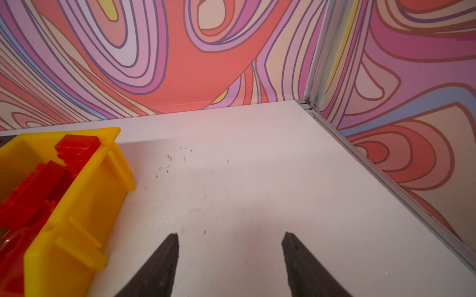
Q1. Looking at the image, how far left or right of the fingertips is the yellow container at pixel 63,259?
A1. Left 12.0 centimeters.

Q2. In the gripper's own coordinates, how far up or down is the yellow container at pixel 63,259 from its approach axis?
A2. Down 3.6 centimeters.

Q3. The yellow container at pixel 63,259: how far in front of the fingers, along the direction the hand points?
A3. About 1.4 centimeters.

